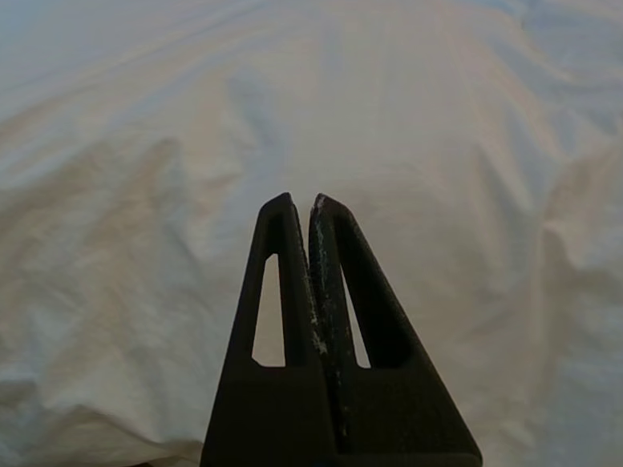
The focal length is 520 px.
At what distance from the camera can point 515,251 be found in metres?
0.34

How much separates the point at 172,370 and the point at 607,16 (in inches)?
18.43

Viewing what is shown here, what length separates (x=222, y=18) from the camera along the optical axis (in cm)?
46.6

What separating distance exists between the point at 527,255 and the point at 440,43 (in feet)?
0.62

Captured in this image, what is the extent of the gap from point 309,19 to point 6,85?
25.3cm

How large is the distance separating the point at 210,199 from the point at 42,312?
14.8cm

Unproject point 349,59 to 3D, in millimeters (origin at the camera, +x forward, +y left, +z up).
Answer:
(398, -28, 133)

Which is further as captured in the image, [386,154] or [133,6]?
[133,6]

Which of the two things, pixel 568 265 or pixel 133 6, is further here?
pixel 133 6

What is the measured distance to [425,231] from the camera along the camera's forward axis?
0.33 meters

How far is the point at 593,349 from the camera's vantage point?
34.4cm

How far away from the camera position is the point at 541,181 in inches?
13.44

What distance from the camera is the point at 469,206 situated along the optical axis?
33.6 cm

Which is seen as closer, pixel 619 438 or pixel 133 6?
pixel 619 438

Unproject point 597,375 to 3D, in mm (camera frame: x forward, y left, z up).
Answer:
(344, -182, -91)

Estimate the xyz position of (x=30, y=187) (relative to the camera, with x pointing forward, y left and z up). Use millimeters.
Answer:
(346, 197, 32)

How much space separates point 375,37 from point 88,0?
310 mm

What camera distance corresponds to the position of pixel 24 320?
35.7 cm

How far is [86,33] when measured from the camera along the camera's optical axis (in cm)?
45.5

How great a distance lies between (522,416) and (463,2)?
1.276 ft

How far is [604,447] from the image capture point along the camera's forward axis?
0.34 meters
